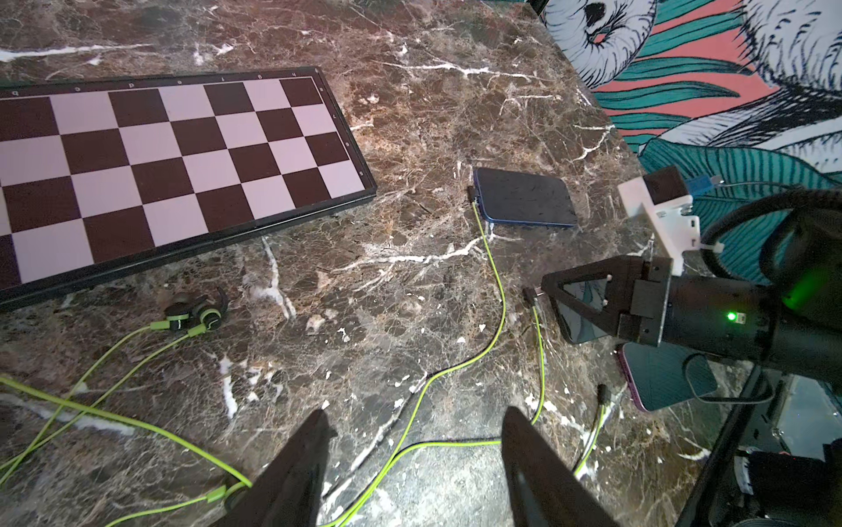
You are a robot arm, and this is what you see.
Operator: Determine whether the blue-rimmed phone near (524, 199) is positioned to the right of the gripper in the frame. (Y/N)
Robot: Y
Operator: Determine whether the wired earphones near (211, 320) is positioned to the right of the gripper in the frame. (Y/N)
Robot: N
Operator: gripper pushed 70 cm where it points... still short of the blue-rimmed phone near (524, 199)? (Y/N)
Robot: N
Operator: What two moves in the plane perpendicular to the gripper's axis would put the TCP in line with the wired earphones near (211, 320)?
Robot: left by 14.3 cm, down by 4.5 cm
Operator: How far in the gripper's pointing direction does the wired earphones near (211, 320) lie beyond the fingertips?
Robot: 10.5 cm
